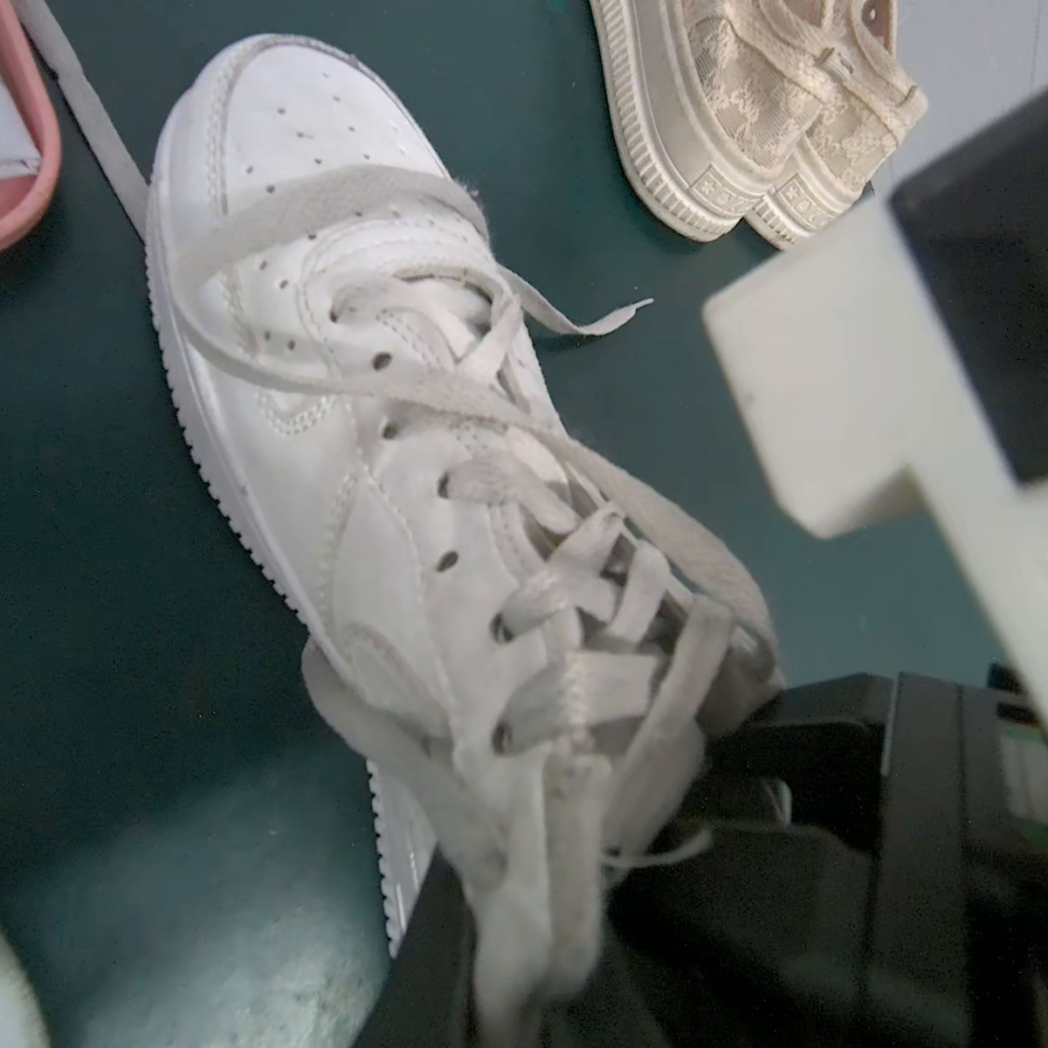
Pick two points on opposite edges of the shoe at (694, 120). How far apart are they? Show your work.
Actual span ≈ 8.4 cm
Opposite edges: (611, 120), (813, 120)
Span in pixels = 813 − 611 = 202 px
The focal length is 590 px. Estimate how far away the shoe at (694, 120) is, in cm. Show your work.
Depth = focal length × actual span ÷ span in pixels = 590 × 8.4 ÷ 202 = 24.5 cm
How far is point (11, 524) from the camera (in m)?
0.127
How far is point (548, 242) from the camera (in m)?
0.235
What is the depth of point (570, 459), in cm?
10.0
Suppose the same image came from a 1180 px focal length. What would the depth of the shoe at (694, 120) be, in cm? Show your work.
Depth = focal length × actual span ÷ span in pixels = 1180 × 8.4 ÷ 202 = 49.1 cm
